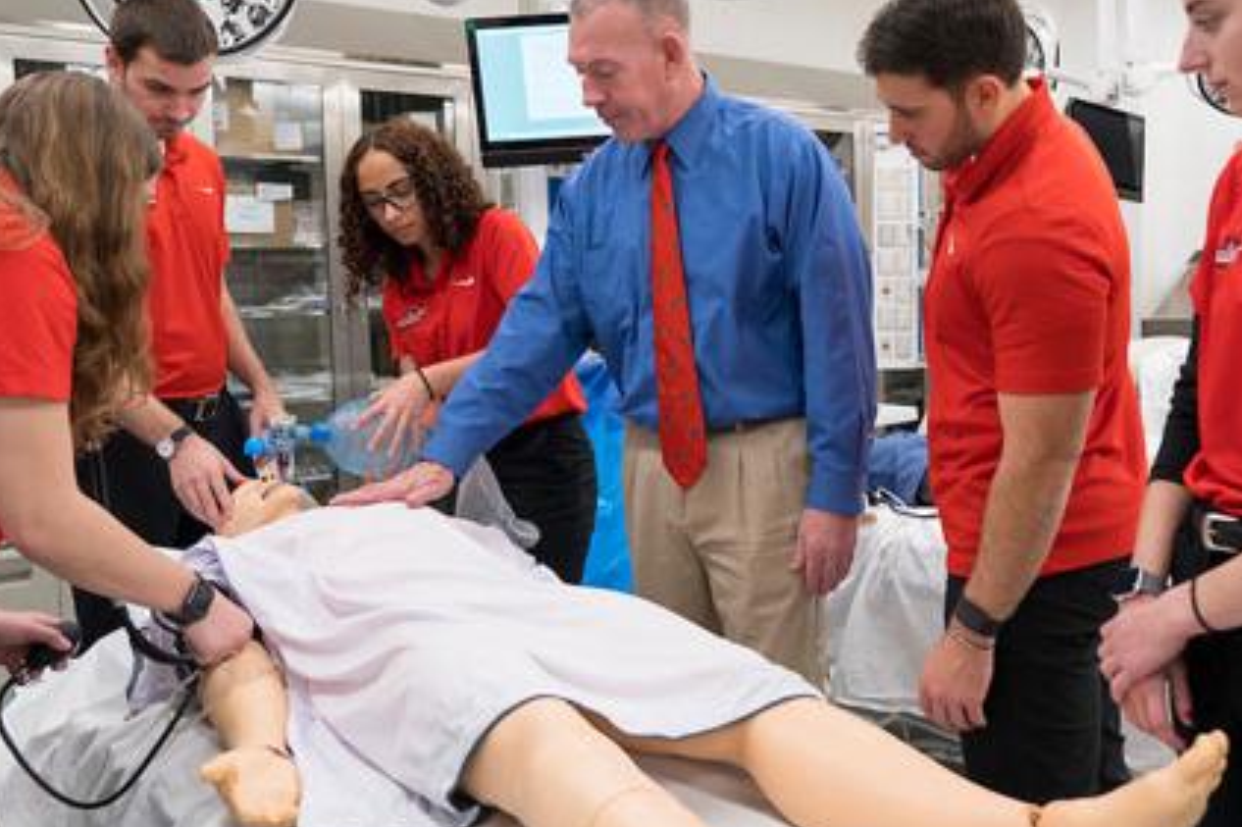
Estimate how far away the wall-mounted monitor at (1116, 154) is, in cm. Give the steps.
Edges: (1076, 97), (1141, 202)
True span ≈ 44.4 cm
Apparent span = sqrt((1141 - 1076)^2 + (202 - 97)^2) = 123 px
Focal length ≈ 1240 px
Distance = focal length * true span / apparent span = 1240 * 44.4 / 123 = 447.6 cm
